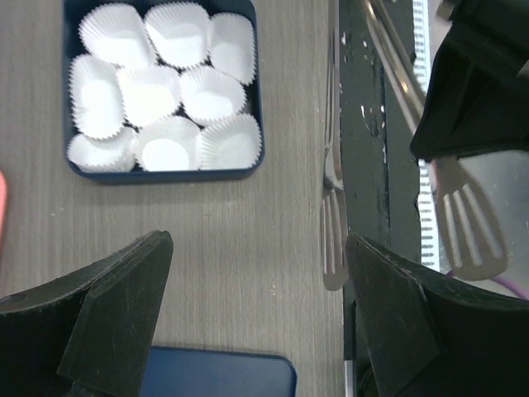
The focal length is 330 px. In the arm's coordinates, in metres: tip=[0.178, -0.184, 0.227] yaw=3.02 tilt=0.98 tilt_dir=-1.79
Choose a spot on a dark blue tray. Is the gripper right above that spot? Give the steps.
Dark blue tray: at (72, 41)
Spot straight below the gripper: (233, 235)
Offset right in the picture ≈ -0.163 m
Offset up in the picture ≈ 0.192 m
Picture right, in the arm's axes = (cos(yaw), sin(yaw)) = (cos(3.02), sin(3.02)) = (-0.993, 0.121)
Picture up, in the arm's axes = (-sin(yaw), cos(yaw)) = (-0.121, -0.993)
Move = offset right × picture right + offset up × picture up = -0.163 × (-0.993, 0.121) + 0.192 × (-0.121, -0.993) = (0.139, -0.210) m
Target = tip + move = (0.178, -0.184) + (0.139, -0.210) = (0.317, -0.394) m
Distance to move = √(0.139² + (-0.210)²) = 0.252 m
Lined up (within 0.02 m)? 0.252 ≥ 0.02, so no
